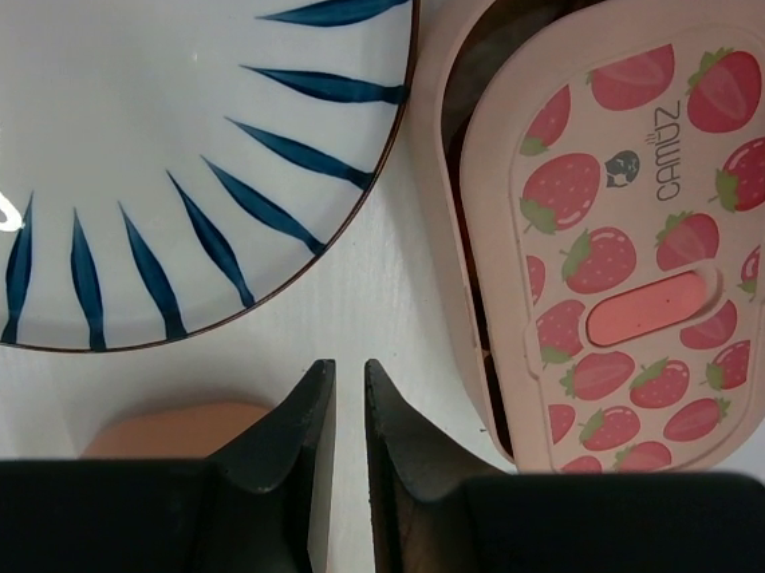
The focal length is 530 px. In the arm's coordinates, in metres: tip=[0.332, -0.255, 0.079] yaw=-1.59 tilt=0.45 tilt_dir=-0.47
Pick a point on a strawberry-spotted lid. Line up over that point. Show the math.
Strawberry-spotted lid: pixel (633, 184)
Where the gripper would land: (315, 284)
Gap right in the picture ≈ 0.087 m
Gap up in the picture ≈ 0.047 m
Picture right, in the arm's axes = (cos(yaw), sin(yaw)) = (cos(-1.59), sin(-1.59)) = (-0.019, -1.000)
Picture up, in the arm's axes = (-sin(yaw), cos(yaw)) = (1.000, -0.019)
Move = gap right * picture right + gap up * picture up = 0.087 * (-0.019, -1.000) + 0.047 * (1.000, -0.019) = (0.045, -0.088) m
New position = tip + move = (0.332, -0.255) + (0.045, -0.088) = (0.377, -0.343) m
Length of the move = sqrt(0.045^2 + (-0.088)^2) = 0.099 m
Lined up before the move (within 0.02 m)? 0.099 >= 0.02, so no
